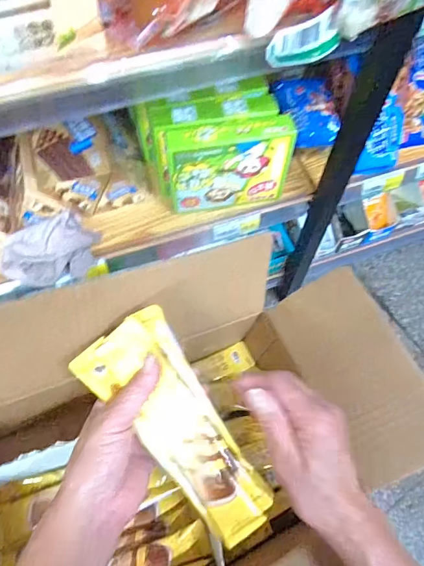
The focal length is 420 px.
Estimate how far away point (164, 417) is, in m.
0.310
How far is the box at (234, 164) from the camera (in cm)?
60.7
